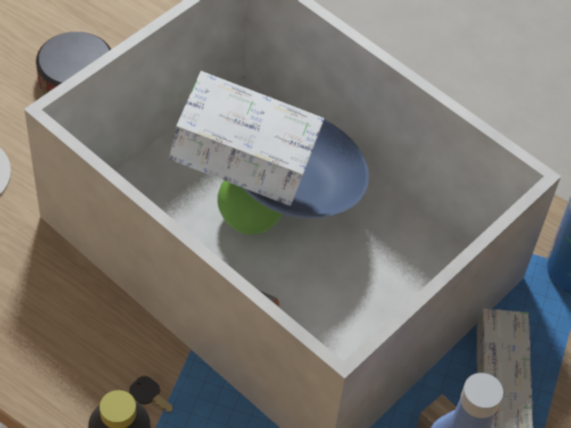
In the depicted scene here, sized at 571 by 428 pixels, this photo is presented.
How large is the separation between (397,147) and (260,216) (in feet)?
0.532

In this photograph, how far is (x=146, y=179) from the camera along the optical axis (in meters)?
1.427

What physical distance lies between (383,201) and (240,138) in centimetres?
24.1

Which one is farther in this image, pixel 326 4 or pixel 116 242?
pixel 326 4

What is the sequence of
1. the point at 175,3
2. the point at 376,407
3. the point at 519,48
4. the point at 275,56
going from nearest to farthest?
the point at 376,407 < the point at 275,56 < the point at 175,3 < the point at 519,48

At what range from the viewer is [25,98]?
148.7 cm

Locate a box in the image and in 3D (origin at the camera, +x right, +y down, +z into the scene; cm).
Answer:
(244,138), at (-3.7, -6.9, 124.5)

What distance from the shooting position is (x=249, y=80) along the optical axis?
151.7cm

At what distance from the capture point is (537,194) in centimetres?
123.4

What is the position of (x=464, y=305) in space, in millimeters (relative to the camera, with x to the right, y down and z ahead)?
(167, 85, 1266)

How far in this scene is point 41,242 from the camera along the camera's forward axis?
1377 mm

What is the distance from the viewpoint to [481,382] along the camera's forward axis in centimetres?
104.5

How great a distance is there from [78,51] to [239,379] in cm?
43.7

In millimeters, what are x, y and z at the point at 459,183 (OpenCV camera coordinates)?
(173, -31, 1349)

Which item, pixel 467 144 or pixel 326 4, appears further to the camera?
pixel 326 4

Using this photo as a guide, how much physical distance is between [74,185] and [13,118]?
226mm

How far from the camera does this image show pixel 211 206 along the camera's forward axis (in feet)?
4.631

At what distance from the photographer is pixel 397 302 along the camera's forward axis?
135.5cm
